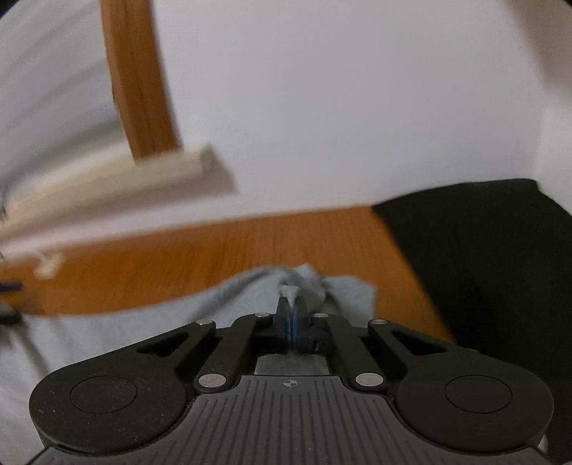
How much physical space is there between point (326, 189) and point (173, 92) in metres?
0.223

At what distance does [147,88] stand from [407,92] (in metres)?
0.301

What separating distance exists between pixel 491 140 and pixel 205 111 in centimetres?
39.4

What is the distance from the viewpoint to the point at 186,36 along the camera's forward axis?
0.213 meters

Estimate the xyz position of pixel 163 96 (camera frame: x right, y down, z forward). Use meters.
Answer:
(-0.147, -0.163, 0.249)

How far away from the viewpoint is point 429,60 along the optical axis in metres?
0.236

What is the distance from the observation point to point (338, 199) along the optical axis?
34.5 cm

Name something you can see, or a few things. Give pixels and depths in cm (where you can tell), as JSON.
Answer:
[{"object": "black garment", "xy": [483, 268], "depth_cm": 21.5}, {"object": "grey garment", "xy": [143, 329]}]

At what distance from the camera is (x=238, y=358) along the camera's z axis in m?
0.066

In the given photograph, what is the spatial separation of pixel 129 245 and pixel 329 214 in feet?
0.959

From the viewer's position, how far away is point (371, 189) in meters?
0.338

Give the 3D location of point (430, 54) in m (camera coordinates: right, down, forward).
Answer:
(0.165, -0.220, 0.232)

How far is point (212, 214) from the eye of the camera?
35.2cm

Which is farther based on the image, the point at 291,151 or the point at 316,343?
the point at 291,151

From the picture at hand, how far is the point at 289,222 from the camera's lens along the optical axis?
339 mm

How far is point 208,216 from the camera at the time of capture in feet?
1.159

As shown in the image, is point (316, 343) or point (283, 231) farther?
point (283, 231)
